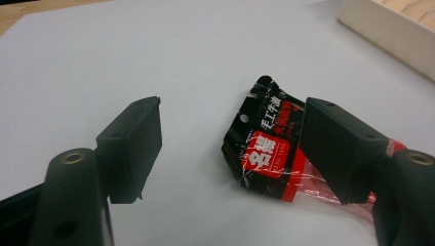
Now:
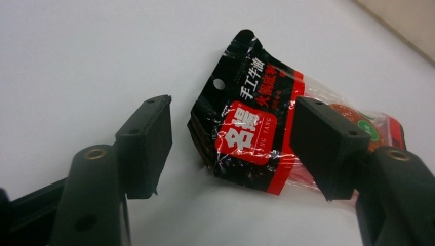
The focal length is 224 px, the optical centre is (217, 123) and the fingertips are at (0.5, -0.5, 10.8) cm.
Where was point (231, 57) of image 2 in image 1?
[254, 97]
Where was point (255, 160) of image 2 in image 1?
[272, 175]
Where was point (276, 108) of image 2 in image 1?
[289, 135]
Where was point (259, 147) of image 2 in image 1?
[274, 165]
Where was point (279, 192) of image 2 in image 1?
[291, 200]
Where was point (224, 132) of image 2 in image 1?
[248, 154]
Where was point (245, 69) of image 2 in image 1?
[265, 105]
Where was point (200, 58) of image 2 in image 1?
[230, 98]
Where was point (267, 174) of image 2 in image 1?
[281, 186]
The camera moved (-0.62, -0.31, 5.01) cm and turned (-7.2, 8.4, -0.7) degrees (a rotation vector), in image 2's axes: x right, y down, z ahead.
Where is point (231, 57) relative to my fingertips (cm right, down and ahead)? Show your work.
Same point in image 1: (254, 97)
Lens distortion: small
With the camera's turn undone = (254, 97) rotated by (7.2, -8.4, 0.7) degrees = (222, 69)
Shift in y = 69 - 57 = 12 px
Pixels from centre = 69 - 123 = -54 px
Depth = (focal length × move down - pixels from centre × move ahead) / shift = (224 × (-0.31) - (-54) × 5.01) / 12 = (-69.44 - (-270.54)) / 12 = 201.1 / 12 = 16.8 cm
Right of the camera = (x - centre x) × depth / focal length = (231 - 217) × 16.8 / 224 = 1.1 cm
Down from the camera = (y - centre y) × depth / focal length = (57 - 123) × 16.8 / 224 = -5.0 cm
From the fingertips = (right, down, depth) - fingertips = (1.1, -5.0, 16.8) - (0.5, -0.5, 10.8) = (0.6, -4.5, 6.0) cm
Would the fingertips close on that exact spot? no
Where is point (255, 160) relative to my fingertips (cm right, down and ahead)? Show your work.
Same point in image 1: (272, 175)
Lens distortion: small
With the camera's turn undone = (272, 175) rotated by (7.2, -8.4, 0.7) degrees = (237, 146)
Shift in x = 237 - 255 = -18 px
Pixels from centre = 237 - 217 = 20 px
Depth = (focal length × move right - pixels from centre × move ahead) / shift = (224 × (-0.62) - 20 × 5.01) / (-18) = (-138.88 - 100.2) / (-18) = -239.08 / (-18) = 13.3 cm
Right of the camera = (x - centre x) × depth / focal length = (255 - 217) × 13.3 / 224 = 2.3 cm
Down from the camera = (y - centre y) × depth / focal length = (160 - 123) × 13.3 / 224 = 2.2 cm
From the fingertips = (right, down, depth) - fingertips = (2.3, 2.2, 13.3) - (0.5, -0.5, 10.8) = (1.8, 2.7, 2.5) cm
Would the fingertips close on that exact spot? no
